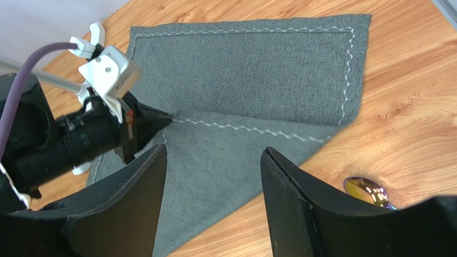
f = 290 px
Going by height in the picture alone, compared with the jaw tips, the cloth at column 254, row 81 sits higher.
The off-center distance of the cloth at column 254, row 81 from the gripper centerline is 6.9 cm to the right.
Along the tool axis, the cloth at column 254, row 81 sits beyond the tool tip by 26.7 cm.
